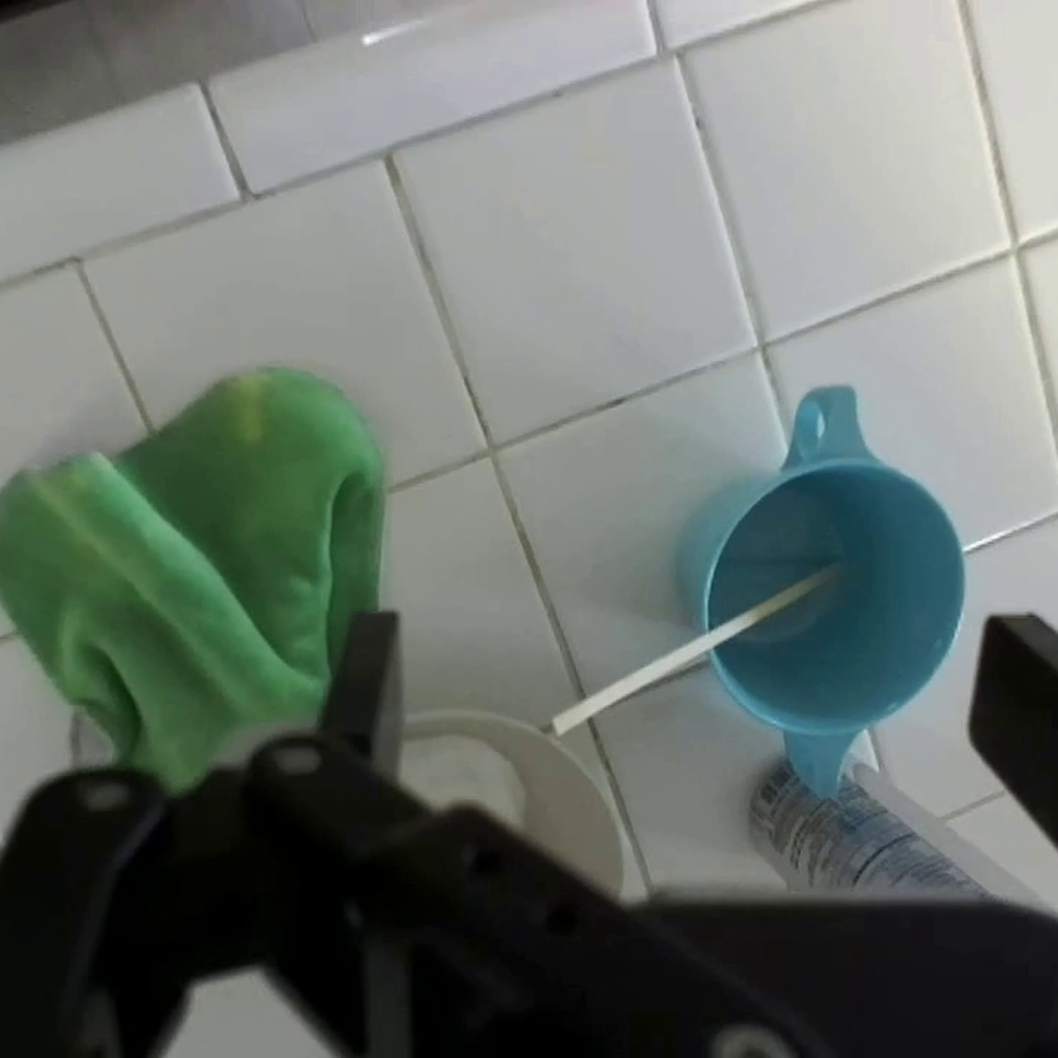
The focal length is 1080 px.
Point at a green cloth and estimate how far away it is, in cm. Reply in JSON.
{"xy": [184, 556], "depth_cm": 35.8}
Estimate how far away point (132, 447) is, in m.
0.378
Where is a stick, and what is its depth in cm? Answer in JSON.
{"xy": [745, 622], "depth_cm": 39.7}
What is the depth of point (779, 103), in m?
0.397
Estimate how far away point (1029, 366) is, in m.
0.435
